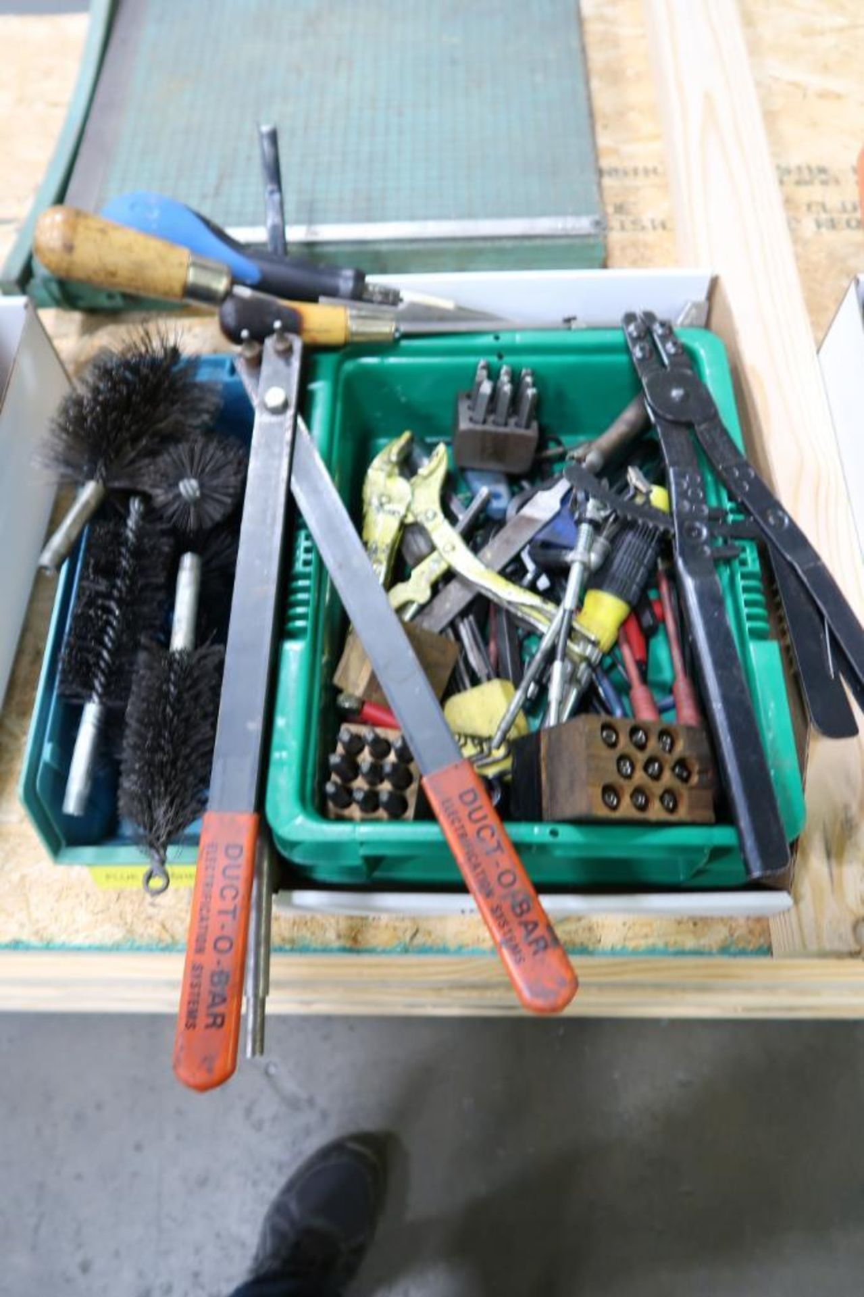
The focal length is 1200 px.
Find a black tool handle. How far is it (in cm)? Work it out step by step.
Pixel: (720, 665)
Opposite edges: (658, 421), (767, 875)
Size in pixels = √((767 − 658)² + (875 − 421)²) = 467 px
Physical size ≈ 30.5 cm
Depth = focal length × physical size ÷ size in pixels = 1200 × 30.5 ÷ 467 = 78.4 cm
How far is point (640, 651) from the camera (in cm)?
89.8
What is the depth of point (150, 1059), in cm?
119.9
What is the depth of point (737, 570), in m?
0.840
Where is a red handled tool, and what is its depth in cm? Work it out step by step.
Pixel: (246, 740)
Opposite edges: (231, 1071), (277, 335)
Size in pixels = √((277 − 231)² + (1071 − 335)²) = 737 px
Physical size ≈ 44.8 cm
Depth = focal length × physical size ÷ size in pixels = 1200 × 44.8 ÷ 737 = 72.9 cm
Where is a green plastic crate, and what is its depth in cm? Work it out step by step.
Pixel: (317, 625)
Opposite edges: (453, 338), (535, 882)
Size in pixels = √((535 − 453)² + (882 − 338)²) = 550 px
Physical size ≈ 37.5 cm
Depth = focal length × physical size ÷ size in pixels = 1200 × 37.5 ÷ 550 = 81.8 cm
